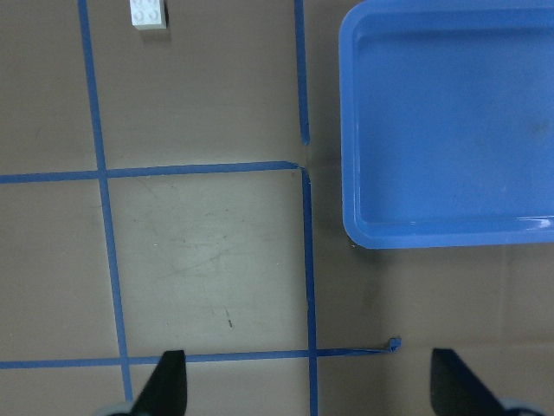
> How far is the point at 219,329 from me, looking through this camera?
51.0 cm.
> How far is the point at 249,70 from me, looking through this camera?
46.1 cm.
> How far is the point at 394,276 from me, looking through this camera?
49.8 cm.
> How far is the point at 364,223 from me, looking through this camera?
48.4 cm.
